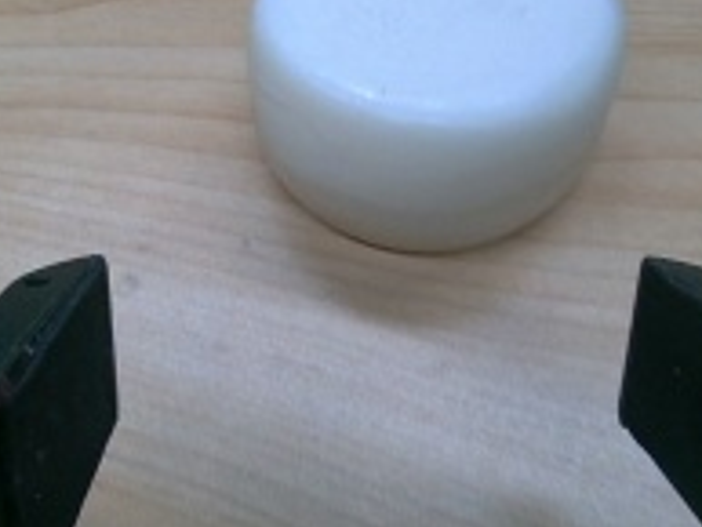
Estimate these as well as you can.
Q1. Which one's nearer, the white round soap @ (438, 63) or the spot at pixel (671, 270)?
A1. Pretty sure it's the spot at pixel (671, 270).

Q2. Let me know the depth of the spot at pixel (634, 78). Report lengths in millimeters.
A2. Somewhere near 173 mm.

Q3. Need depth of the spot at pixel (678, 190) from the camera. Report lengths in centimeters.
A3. Roughly 15.6 cm.

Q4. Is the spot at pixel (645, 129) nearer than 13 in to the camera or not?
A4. yes

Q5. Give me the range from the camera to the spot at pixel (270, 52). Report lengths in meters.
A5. Close to 0.129 m.

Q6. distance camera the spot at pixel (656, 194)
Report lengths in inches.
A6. The spot at pixel (656, 194) sits about 6.1 in away.

